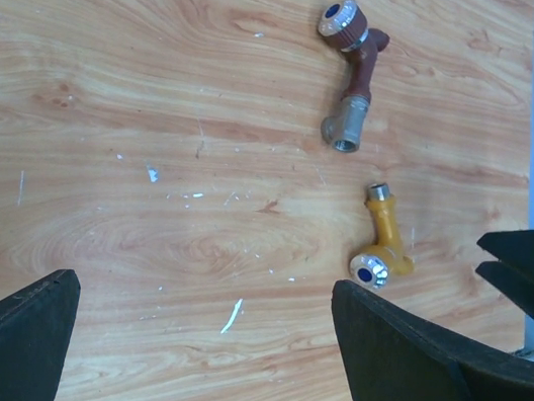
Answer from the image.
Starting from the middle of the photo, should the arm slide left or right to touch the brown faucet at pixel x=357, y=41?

right

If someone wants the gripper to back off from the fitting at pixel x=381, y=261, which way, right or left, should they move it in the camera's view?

left

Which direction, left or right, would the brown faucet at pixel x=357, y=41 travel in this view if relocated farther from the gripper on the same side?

right

